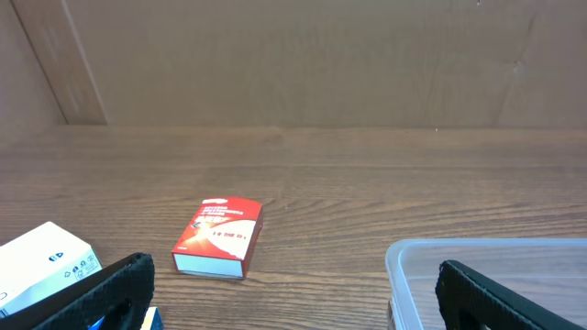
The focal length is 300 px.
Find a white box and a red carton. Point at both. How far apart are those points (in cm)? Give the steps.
White box: pixel (48, 259), depth ≈ 26.8 cm
Red carton: pixel (213, 250), depth ≈ 28.3 cm
Offset in the image plane ≈ 14.7 cm
Depth offset = 28.3 - 26.8 = 1.5 cm
Straight-line distance = √(offset in the image plane² + depth offset²) = √(14.7² + 1.5²) = 14.8 cm
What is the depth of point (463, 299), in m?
0.081
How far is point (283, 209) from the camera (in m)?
0.385
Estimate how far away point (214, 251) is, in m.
0.282
